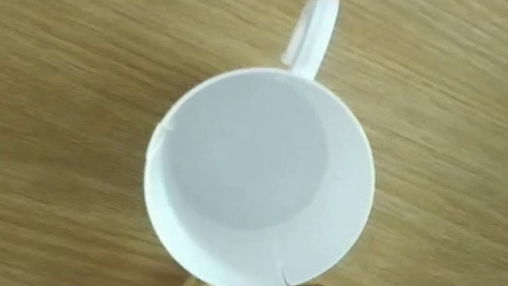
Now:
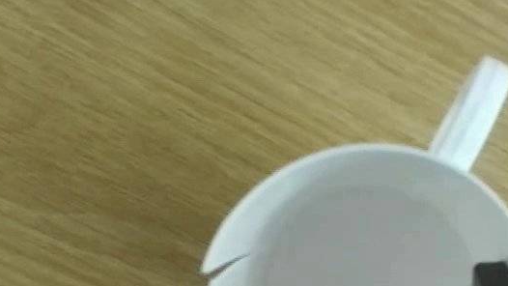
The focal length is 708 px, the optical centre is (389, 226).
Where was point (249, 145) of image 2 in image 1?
[133, 89]
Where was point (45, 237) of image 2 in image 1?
out of view
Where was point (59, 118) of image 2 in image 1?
out of view
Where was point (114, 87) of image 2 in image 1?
[5, 47]
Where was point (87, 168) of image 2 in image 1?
out of view
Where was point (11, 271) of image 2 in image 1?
out of view
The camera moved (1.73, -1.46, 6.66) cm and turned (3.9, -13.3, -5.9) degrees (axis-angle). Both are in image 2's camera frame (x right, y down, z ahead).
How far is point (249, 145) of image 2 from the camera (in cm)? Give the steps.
In image 1: (133, 89)
Lens distortion: small
Without the rotation = (133, 89) rotated by (-3.9, 13.3, 5.9) degrees = (321, 128)
Shift in x = 321 − 249 = 72 px
Pixels from centre = 321 − 389 = -68 px
Depth = (focal length × move right − pixels from centre × move ahead) / shift = (708 × 1.73 − (-68) × 6.66) / 72 = (1224.84 − (-452.88)) / 72 = 1677.72 / 72 = 23.3 cm
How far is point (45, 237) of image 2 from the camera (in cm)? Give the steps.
In image 1: out of view, so can't triangulate
Estimated depth ≈ 24.2 cm
